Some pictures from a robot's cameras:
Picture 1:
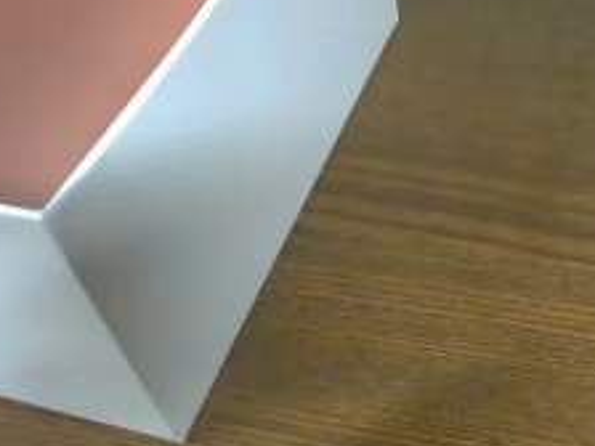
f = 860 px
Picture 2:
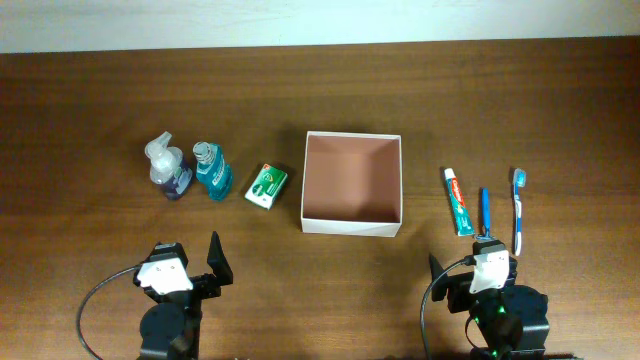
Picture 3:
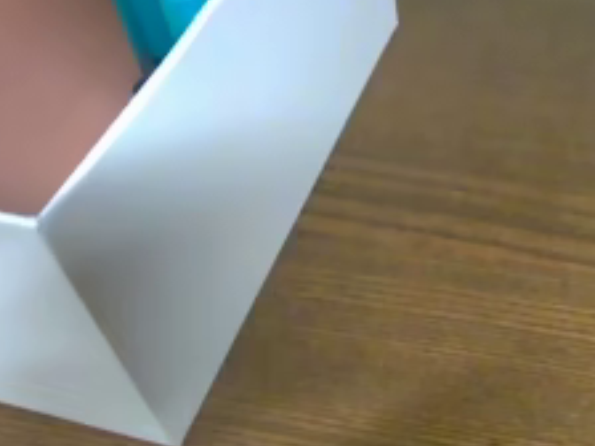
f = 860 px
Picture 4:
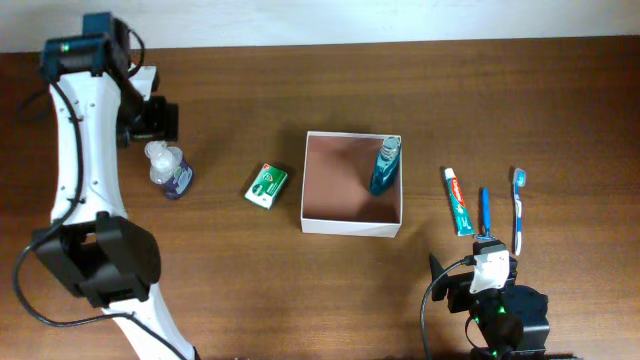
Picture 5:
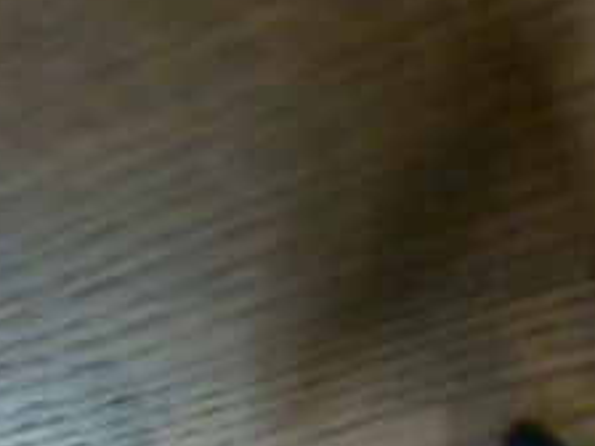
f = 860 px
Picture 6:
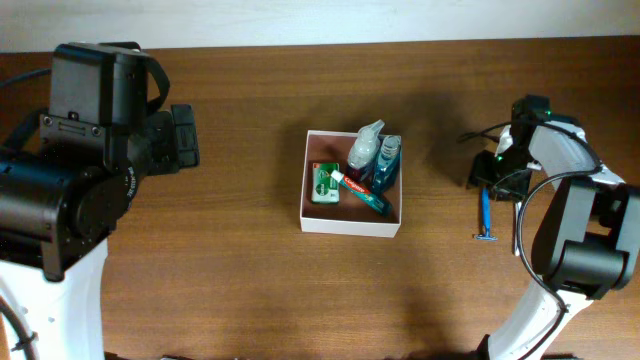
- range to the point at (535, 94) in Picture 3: 30.5 cm
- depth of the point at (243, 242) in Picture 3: 24.6 cm
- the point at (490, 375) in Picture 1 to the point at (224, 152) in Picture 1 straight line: 9.3 cm
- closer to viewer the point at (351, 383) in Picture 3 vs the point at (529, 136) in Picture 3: The point at (351, 383) in Picture 3
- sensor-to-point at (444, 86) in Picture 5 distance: 8.3 cm
